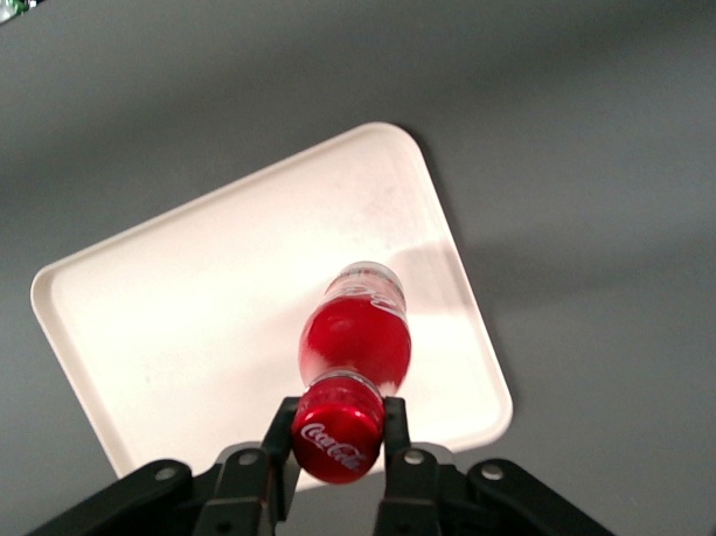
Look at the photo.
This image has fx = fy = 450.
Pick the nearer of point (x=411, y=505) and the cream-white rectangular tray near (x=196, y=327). point (x=411, y=505)
